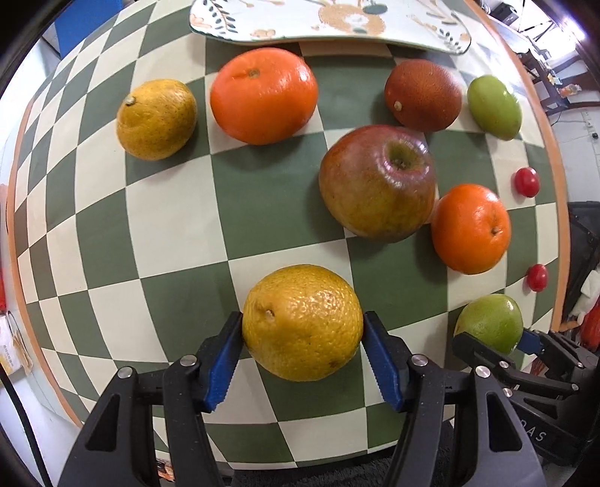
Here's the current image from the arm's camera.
Could you estimate how far point (441, 259) is from the camera?
a. 150 millimetres
b. 103 millimetres
a. 150 millimetres
Could you estimate how far point (128, 329) is from the camera?
a. 93 millimetres
b. 150 millimetres
b. 150 millimetres
Could you estimate how far point (340, 61) is from the camera?
a. 253 millimetres
b. 132 millimetres
b. 132 millimetres
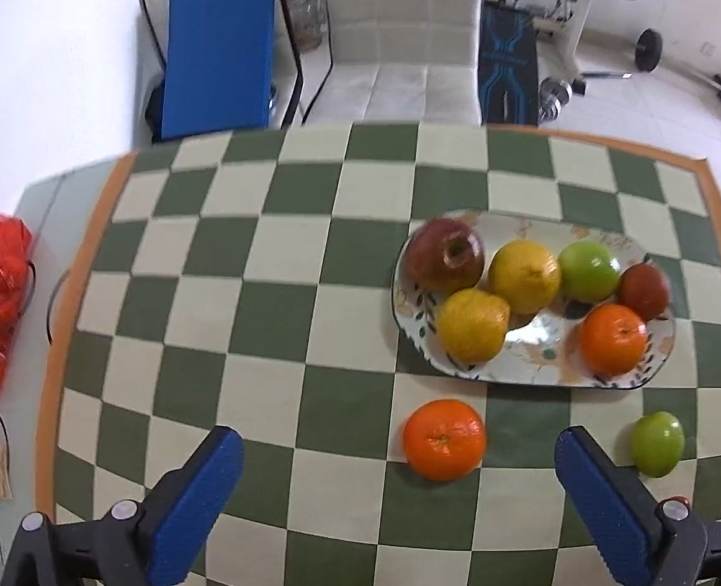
Could you estimate how far point (559, 219) is from the camera?
a. 166 millimetres
b. 78 millimetres
c. 757 millimetres
d. 354 millimetres
d. 354 millimetres
Could you estimate how far point (210, 298) is from the camera?
a. 367 millimetres
b. 802 millimetres
a. 367 millimetres
Could you estimate how far point (525, 421) is from the camera?
a. 32 millimetres
b. 139 millimetres
c. 288 millimetres
d. 67 millimetres
c. 288 millimetres
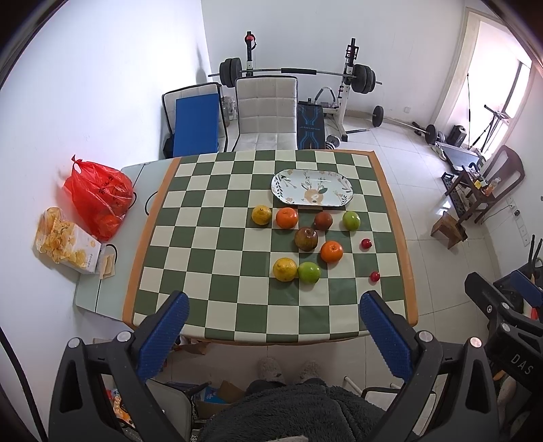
Could you estimate how far point (250, 274) is from the camera?
a. 312 millimetres
b. 545 millimetres
b. 545 millimetres
Could you estimate how far point (189, 139) is from the camera?
a. 1729 millimetres
b. 1137 millimetres
b. 1137 millimetres
Could you estimate how far point (309, 354) is from the camera?
a. 2939 millimetres
b. 1022 millimetres
c. 4985 millimetres
d. 1733 millimetres
b. 1022 millimetres
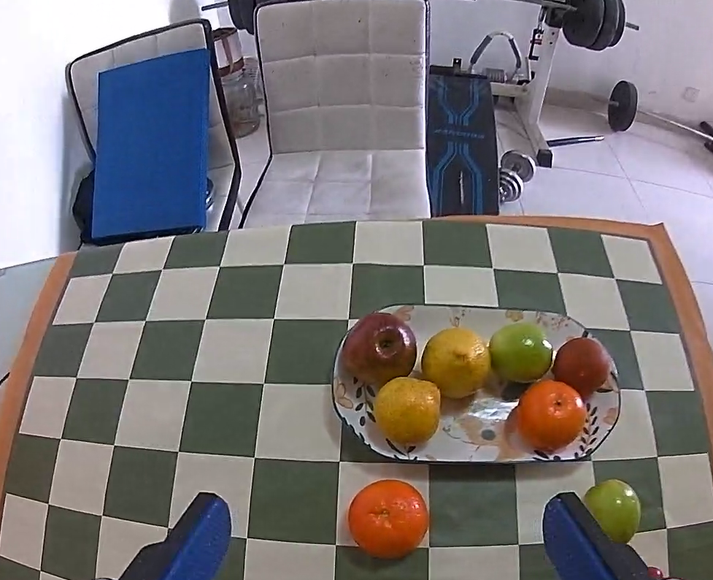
Could you estimate how far point (500, 200) is from the camera?
a. 2930 millimetres
b. 1562 millimetres
b. 1562 millimetres
Could you estimate how far point (412, 429) is from the camera?
a. 337 millimetres
b. 171 millimetres
a. 337 millimetres
Could you estimate how far point (428, 410) is from the camera?
a. 219 millimetres
b. 533 millimetres
c. 341 millimetres
c. 341 millimetres
